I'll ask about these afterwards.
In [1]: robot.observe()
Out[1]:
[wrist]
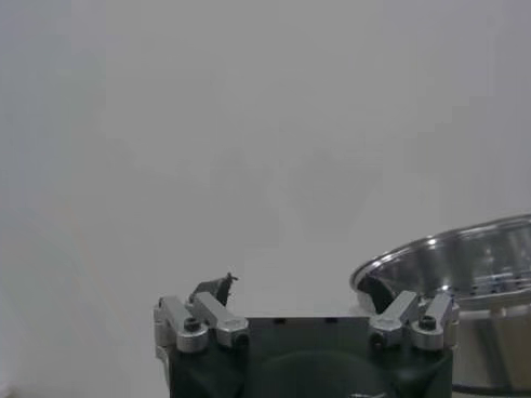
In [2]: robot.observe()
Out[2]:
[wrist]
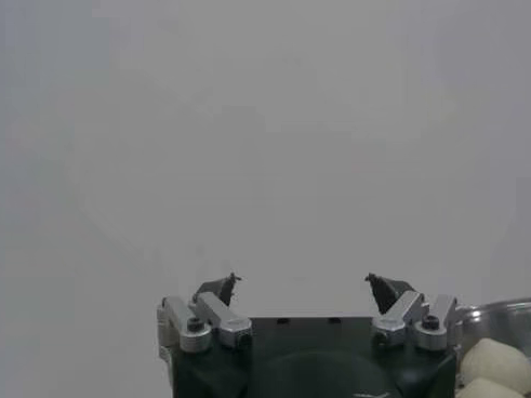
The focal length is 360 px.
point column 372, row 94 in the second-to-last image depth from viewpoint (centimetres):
66.8
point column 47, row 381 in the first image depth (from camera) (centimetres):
63.0
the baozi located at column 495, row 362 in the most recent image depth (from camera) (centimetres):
39.1
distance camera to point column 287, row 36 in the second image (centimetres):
60.0
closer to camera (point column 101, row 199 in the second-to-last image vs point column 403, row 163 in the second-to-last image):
point column 101, row 199 in the second-to-last image
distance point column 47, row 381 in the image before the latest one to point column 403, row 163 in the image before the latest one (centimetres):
77.2
